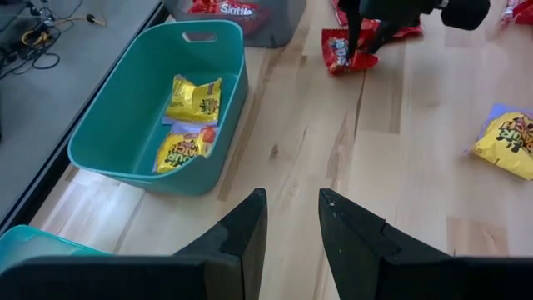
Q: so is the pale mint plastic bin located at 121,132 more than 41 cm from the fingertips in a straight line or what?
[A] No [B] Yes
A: A
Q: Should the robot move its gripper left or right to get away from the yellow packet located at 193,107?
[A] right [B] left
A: A
